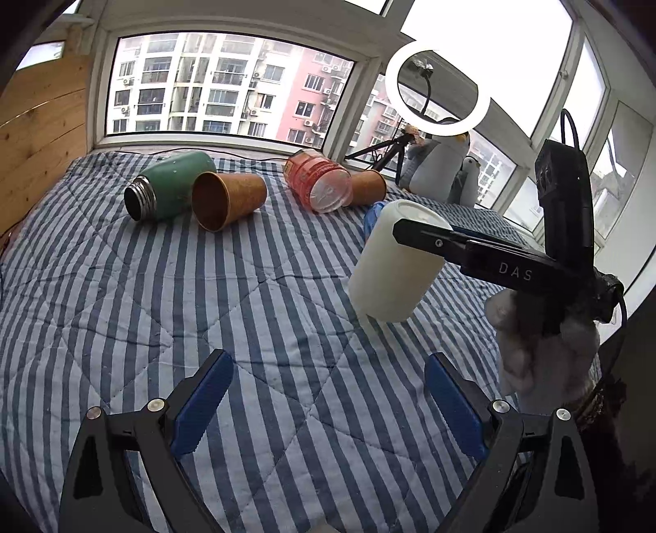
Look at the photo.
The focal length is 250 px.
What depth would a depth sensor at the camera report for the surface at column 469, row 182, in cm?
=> ~74.3 cm
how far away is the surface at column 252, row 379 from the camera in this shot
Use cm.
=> ~17.9 cm
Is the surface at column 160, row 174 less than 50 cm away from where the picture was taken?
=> Yes
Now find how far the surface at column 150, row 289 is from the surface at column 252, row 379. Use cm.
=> ~13.0 cm
